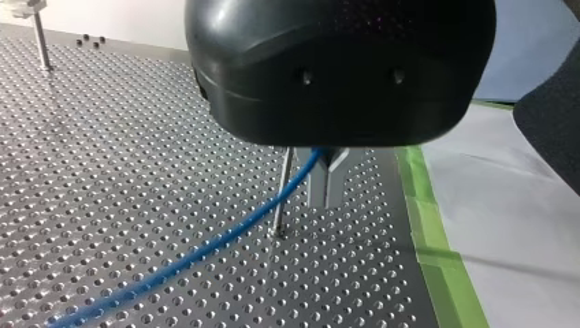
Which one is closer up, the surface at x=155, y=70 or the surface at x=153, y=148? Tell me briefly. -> The surface at x=153, y=148 is closest.
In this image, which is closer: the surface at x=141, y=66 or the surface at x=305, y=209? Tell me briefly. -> The surface at x=305, y=209 sits closer.
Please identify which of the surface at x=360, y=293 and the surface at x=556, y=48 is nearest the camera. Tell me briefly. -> The surface at x=360, y=293 is the nearer one.
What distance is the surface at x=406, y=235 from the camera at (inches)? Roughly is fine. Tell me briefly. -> I'd estimate 19 in.
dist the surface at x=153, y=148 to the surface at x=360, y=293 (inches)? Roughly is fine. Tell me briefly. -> Approximately 12 in.
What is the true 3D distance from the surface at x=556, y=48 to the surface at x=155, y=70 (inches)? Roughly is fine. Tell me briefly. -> That's roughly 34 in.
